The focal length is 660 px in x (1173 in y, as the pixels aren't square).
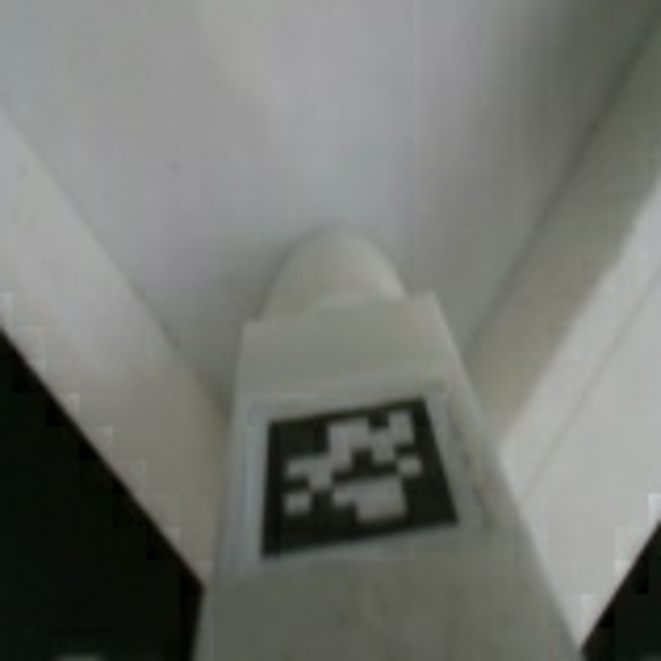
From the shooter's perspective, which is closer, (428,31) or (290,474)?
(290,474)

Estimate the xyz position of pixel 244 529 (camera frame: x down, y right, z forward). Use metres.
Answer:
(0.012, -0.009, 0.072)

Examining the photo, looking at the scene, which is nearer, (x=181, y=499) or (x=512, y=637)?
(x=512, y=637)

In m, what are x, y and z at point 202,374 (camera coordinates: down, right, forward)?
(0.005, -0.026, 0.136)

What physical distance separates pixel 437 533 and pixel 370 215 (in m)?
0.07

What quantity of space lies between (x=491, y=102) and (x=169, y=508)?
7.4 cm

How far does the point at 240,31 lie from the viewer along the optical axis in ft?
0.41

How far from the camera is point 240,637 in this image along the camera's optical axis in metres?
0.06

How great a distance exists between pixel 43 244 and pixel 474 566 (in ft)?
0.27

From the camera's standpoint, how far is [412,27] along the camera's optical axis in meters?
0.13

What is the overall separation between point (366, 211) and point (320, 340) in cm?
4.1

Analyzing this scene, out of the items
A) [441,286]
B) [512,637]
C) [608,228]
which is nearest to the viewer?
[512,637]

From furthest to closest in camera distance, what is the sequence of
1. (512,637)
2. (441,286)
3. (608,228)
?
1. (441,286)
2. (608,228)
3. (512,637)

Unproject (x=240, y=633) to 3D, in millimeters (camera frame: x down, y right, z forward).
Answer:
(16, -9, 64)

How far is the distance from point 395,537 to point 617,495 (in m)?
0.06

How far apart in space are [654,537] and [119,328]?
0.389 ft

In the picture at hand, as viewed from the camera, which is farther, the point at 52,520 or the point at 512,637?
the point at 52,520

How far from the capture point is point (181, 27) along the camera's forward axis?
124mm

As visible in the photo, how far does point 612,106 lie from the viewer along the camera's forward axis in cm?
12.9

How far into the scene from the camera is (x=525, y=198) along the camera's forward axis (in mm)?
133

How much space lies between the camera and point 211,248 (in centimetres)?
13.2

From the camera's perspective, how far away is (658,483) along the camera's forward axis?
0.12 meters

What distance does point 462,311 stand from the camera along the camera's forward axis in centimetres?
13.6
